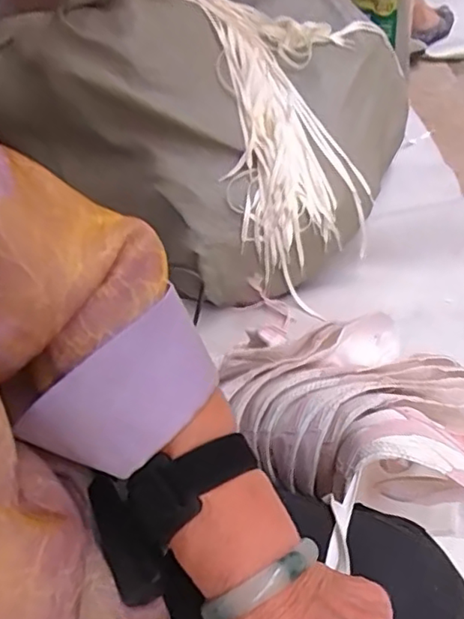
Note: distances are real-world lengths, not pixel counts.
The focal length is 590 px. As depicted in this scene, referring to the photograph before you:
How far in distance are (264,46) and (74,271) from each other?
87.0cm

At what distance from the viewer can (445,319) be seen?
0.984 meters

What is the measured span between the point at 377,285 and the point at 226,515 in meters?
0.829

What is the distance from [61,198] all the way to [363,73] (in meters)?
0.911

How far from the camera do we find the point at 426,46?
162.5cm

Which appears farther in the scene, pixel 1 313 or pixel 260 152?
pixel 260 152

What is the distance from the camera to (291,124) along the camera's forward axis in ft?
3.288

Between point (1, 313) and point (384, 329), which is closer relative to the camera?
point (1, 313)

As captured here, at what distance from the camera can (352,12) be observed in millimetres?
1108

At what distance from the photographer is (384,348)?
0.644m

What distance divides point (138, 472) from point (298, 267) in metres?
0.729

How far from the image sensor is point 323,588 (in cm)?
28.3

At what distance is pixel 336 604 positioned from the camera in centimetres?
27.8

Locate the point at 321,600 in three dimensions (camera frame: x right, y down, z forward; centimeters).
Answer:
(4.5, 14.7, 27.7)

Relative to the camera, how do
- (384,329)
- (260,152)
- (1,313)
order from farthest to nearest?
(260,152), (384,329), (1,313)

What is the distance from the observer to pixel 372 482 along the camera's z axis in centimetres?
51.2

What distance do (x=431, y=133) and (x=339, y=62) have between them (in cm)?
42.4

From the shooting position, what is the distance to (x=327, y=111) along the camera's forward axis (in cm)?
104.5

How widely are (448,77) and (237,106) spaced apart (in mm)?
894

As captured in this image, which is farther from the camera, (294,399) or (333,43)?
(333,43)

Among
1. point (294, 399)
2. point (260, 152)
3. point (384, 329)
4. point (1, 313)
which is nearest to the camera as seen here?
point (1, 313)

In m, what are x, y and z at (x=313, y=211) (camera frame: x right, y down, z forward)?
(0.138, -0.149, 0.960)

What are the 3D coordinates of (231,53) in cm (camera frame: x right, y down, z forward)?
(1.4, -38.4, 100.0)
